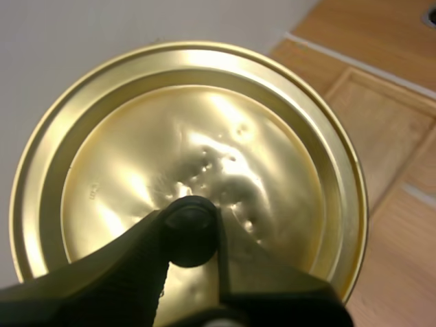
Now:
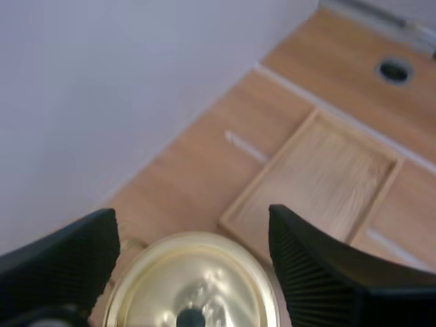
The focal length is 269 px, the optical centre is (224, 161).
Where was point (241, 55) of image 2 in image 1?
[268, 26]
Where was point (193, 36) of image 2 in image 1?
[215, 12]
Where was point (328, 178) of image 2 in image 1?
[362, 137]
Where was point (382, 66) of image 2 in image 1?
[431, 13]
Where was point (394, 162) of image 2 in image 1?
out of view
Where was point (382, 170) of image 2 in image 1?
[425, 125]
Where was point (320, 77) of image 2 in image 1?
[356, 37]
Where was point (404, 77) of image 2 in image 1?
out of view
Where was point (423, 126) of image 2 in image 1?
out of view
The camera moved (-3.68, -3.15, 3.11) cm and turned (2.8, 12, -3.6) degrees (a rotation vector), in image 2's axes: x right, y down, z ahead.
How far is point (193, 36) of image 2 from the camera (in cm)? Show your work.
In image 1: (215, 12)
Lens distortion: small
Without the rotation = (215, 12) rotated by (-2.8, -12, 3.6) degrees = (167, 23)
Shift in x = 167 - 193 = -26 px
Pixels from centre = 167 - 224 = -57 px
Depth = (focal length × move right - pixels from centre × move ahead) / shift = (269 × (-3.68) - (-57) × 3.11) / (-26) = (-989.92 - (-177.27)) / (-26) = -812.65 / (-26) = 31.3 cm
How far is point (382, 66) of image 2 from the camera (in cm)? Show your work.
In image 1: (431, 13)
Lens distortion: small
Without the rotation = (431, 13) rotated by (-2.8, -12, 3.6) degrees = (356, 56)
Shift in x = 356 - 382 = -26 px
Pixels from centre = 356 - 224 = 132 px
Depth = (focal length × move right - pixels from centre × move ahead) / shift = (269 × (-3.68) - 132 × 3.11) / (-26) = (-989.92 - 410.52) / (-26) = -1400.44 / (-26) = 53.9 cm
